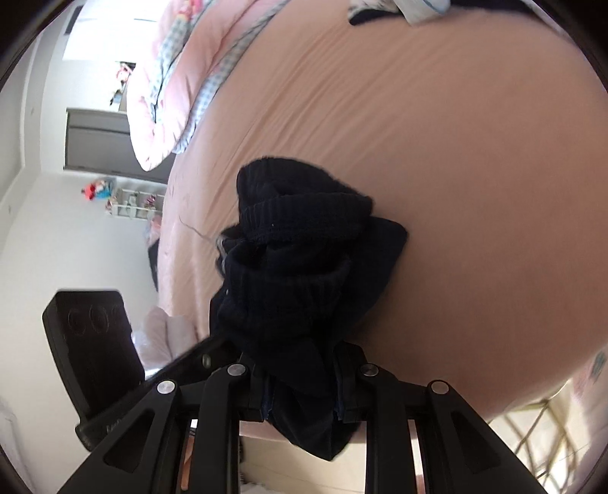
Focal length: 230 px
**How far does the ribbed navy fabric at <300, 243> lie from the point of view of this shot? Use inches. Answer in JSON.**
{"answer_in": 3.5}

**How far is the point at <171, 84> from where the picture was taken? Use inches. Answer in JSON.**
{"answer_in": 19.3}

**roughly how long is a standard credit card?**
about 8.6 cm

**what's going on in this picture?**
a black gripper is holding a bundled piece of dark navy clothing over a bed with a pink sheet, in a room with white walls.

**How far are the ribbed navy fabric at <300, 243> and the point at <217, 124> from each other? Use inches. Answer in JSON.**
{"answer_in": 20.7}

**which one closer to camera, the point at <217, 124> or the point at <175, 309>? Answer in JSON.**
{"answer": "point at <217, 124>"}

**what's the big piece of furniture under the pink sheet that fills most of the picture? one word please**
bed

